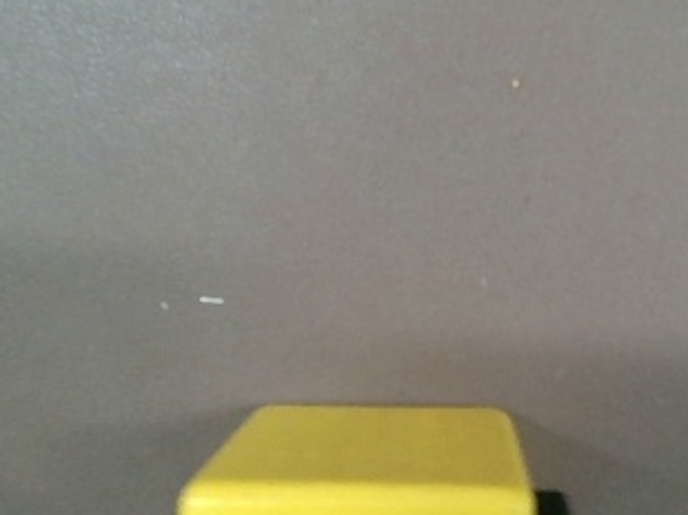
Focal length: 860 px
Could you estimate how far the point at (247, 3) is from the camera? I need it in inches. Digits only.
6.6
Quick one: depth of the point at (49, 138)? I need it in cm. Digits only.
17.6
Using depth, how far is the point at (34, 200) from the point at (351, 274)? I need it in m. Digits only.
0.065
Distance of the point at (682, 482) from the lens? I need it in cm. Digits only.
16.1
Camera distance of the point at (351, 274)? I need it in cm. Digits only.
16.9
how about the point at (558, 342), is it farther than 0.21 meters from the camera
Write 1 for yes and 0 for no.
0
